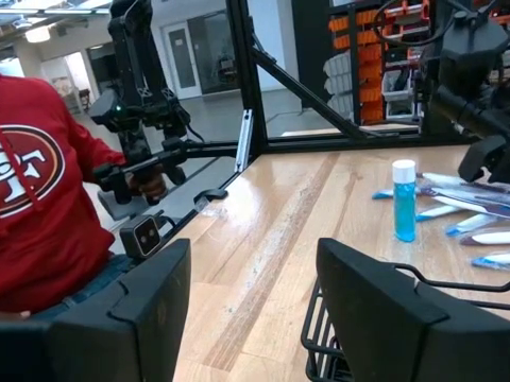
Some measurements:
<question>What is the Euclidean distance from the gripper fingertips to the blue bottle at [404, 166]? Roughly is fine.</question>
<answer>13 inches</answer>
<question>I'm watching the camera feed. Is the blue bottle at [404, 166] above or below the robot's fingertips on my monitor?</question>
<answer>above</answer>
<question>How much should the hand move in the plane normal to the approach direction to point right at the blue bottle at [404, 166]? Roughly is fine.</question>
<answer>right: 7 inches; down: 2 inches</answer>
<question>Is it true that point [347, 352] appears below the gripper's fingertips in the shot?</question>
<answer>yes</answer>
